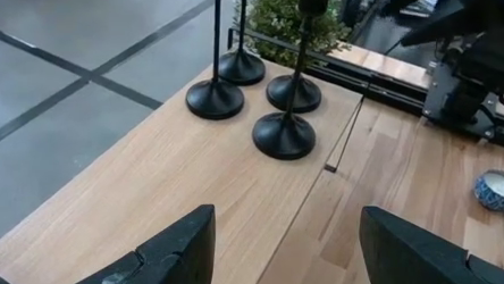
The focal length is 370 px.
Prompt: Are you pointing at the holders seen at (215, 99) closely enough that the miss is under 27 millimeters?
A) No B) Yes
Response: A

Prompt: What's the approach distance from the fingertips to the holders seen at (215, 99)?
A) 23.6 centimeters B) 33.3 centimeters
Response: B

